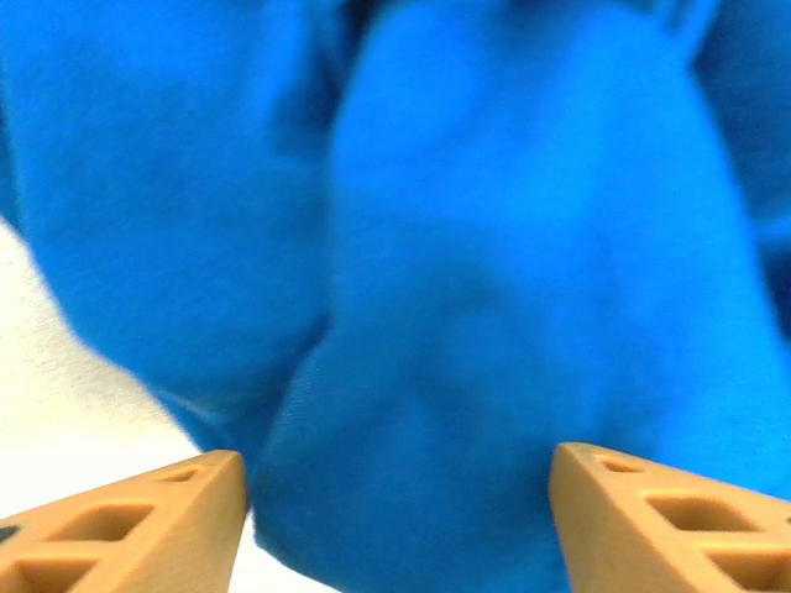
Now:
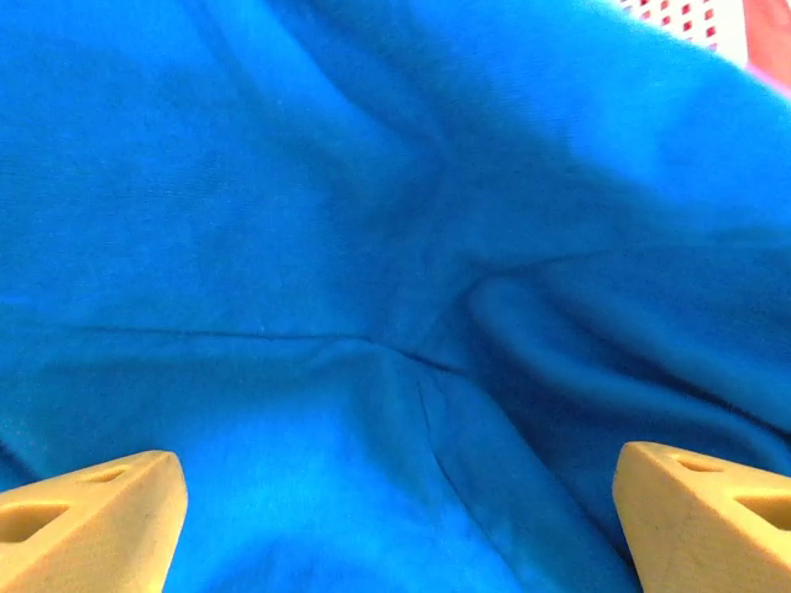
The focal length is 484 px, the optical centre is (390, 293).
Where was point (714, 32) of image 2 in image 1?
out of view
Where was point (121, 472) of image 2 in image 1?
on the gripper
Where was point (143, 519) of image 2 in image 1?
on the gripper
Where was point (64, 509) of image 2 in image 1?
on the gripper
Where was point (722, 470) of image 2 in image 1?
on the gripper
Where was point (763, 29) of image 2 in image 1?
out of view
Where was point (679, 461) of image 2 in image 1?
on the gripper
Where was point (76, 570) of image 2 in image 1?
on the gripper
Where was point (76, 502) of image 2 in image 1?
on the gripper
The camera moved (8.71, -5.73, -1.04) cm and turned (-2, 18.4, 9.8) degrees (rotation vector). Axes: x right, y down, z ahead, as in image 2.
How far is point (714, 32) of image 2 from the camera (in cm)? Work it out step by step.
Match in image 1: out of view, so can't triangulate
Estimated depth ≈ 29.0 cm
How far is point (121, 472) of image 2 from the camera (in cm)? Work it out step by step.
Match in image 1: it moves with the camera, so can't triangulate
Estimated depth ≈ 8.2 cm
